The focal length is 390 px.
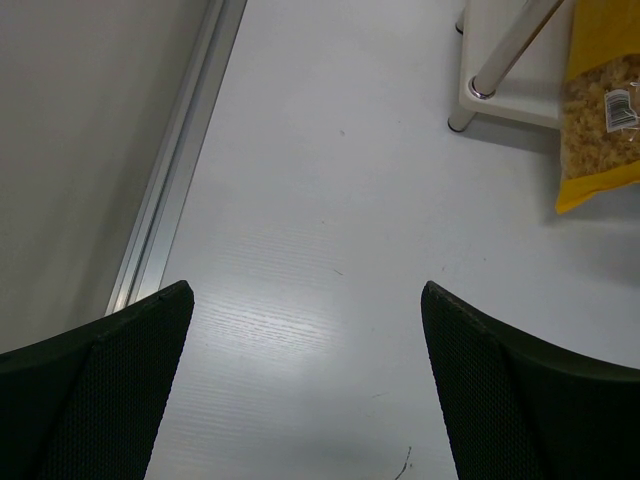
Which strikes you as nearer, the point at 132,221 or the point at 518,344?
the point at 518,344

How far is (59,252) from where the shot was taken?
370 mm

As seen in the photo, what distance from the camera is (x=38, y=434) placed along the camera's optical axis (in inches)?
2.73

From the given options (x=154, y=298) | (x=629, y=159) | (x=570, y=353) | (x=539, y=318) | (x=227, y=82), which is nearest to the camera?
(x=570, y=353)

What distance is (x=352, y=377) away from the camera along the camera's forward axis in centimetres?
38.4

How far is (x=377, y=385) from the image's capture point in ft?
1.261

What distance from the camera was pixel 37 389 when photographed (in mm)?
69

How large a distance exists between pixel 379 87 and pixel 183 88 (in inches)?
9.52

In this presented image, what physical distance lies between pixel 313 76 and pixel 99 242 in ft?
1.026

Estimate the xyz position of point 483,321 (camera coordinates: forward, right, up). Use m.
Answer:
(0.102, 0.043, -0.020)

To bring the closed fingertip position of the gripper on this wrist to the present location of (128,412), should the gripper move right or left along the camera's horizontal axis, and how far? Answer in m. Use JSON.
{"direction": "left", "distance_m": 0.043}

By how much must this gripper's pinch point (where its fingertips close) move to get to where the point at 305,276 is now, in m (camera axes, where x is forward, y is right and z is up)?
(0.261, -0.009, -0.017)

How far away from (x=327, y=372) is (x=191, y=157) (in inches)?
10.89

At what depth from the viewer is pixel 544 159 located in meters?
0.484

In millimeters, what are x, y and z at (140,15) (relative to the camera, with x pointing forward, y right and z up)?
(415, -192, 244)

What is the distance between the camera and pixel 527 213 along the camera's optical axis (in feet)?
1.505

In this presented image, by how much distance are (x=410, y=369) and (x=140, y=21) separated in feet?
1.513

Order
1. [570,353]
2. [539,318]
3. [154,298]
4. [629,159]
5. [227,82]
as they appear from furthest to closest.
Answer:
[227,82] > [539,318] > [629,159] > [154,298] > [570,353]

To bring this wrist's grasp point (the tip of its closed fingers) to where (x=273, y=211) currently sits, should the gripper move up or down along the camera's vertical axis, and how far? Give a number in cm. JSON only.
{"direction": "up", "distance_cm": 5.2}

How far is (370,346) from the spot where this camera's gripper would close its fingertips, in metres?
0.267

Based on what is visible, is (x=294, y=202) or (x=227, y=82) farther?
(x=227, y=82)

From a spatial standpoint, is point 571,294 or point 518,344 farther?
point 571,294

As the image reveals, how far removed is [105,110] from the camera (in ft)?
1.302

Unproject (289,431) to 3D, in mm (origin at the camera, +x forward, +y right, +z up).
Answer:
(364, -28, -175)

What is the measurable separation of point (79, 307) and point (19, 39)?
24.3cm

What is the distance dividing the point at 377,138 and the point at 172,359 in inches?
15.55

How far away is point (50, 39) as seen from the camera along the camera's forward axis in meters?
0.349
